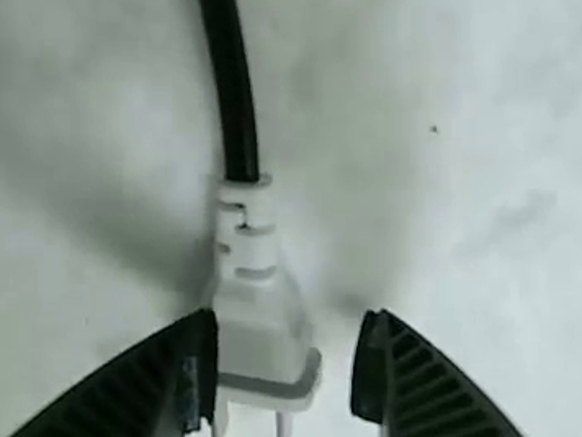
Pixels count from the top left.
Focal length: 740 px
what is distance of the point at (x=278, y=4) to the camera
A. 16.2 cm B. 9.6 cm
B.

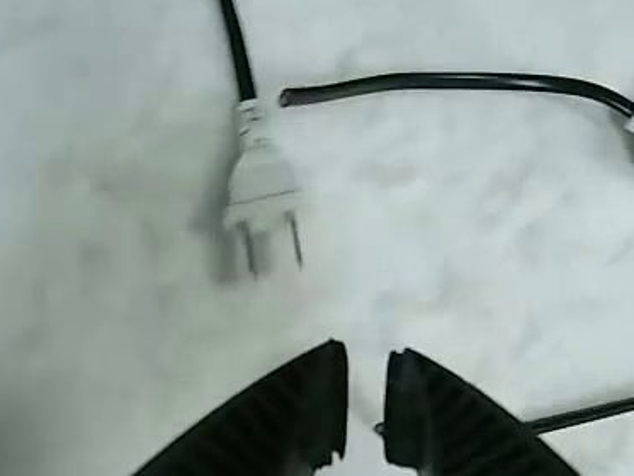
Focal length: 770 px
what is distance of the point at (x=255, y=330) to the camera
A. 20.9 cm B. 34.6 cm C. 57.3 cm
A.

